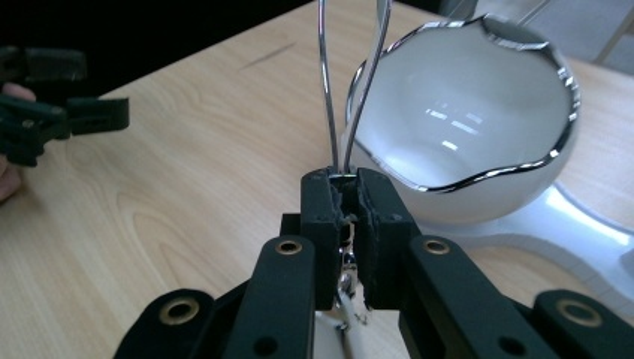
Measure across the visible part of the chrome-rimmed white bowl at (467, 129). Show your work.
Physical span ≈ 12.3 cm
Edge pixels: (435, 221), (504, 21)
Apparent span = sqrt((504 - 435)^2 + (221 - 21)^2) = 212 px
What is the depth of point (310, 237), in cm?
8.0
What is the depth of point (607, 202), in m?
0.249
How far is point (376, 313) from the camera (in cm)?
19.7
